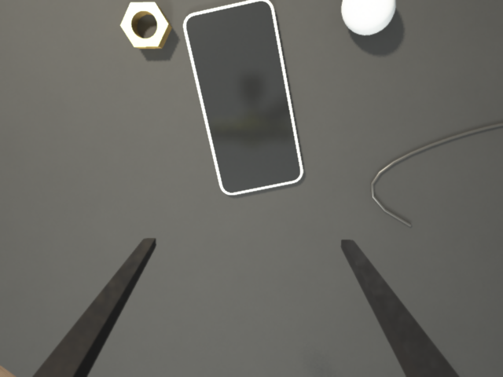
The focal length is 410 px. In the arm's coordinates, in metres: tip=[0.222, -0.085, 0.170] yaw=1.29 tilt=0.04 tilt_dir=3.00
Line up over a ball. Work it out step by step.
Ball: at (368, 15)
Going straight down, the gripper lands at: (250, 164)
Error right in the image ≈ 0.085 m
Error up in the image ≈ 0.117 m
Image right, in the arm's axes = (cos(yaw), sin(yaw)) = (cos(1.29), sin(1.29)) = (0.277, 0.961)
Image up, in the arm's axes = (-sin(yaw), cos(yaw)) = (-0.961, 0.277)
Move = error right * image right + error up * image up = 0.085 * (0.277, 0.961) + 0.117 * (-0.961, 0.277) = (-0.089, 0.114) m
Target = tip + move = (0.222, -0.085) + (-0.089, 0.114) = (0.133, 0.029) m
Length of the move = sqrt((-0.089)^2 + 0.114^2) = 0.145 m
Lined up already (within 0.02 m)? 0.145 >= 0.02, so no
